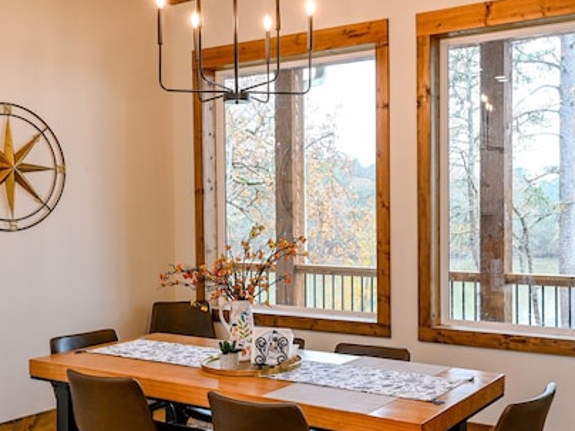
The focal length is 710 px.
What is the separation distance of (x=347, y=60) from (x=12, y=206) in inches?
89.0

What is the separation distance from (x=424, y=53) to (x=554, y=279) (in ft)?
4.92

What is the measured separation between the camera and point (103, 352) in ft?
11.5

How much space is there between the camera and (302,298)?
490 centimetres

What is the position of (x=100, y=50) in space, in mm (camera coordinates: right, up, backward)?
(-1256, 1110, -4930)

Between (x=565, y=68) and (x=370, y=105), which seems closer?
(x=565, y=68)

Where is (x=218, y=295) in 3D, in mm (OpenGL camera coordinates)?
(-297, -346, -3097)

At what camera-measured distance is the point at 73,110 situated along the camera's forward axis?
15.6ft

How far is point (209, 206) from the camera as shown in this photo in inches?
208

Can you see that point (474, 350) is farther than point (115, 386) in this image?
Yes

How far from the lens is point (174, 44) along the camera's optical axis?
5369 millimetres

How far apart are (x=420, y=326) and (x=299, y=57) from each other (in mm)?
1951

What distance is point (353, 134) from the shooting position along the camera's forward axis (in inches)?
182

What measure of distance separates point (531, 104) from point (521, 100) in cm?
6

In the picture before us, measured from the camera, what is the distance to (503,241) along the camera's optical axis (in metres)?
4.04

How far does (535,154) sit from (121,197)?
280 cm

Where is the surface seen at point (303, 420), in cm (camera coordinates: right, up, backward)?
(5, -67, -229)

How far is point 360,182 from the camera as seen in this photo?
180 inches

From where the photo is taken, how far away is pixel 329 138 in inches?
187

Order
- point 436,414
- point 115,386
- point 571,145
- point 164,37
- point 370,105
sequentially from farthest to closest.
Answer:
point 164,37 > point 370,105 > point 571,145 > point 115,386 > point 436,414

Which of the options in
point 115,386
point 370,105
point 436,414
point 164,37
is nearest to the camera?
point 436,414

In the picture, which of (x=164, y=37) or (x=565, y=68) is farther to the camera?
(x=164, y=37)

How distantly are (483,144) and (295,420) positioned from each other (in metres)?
2.40
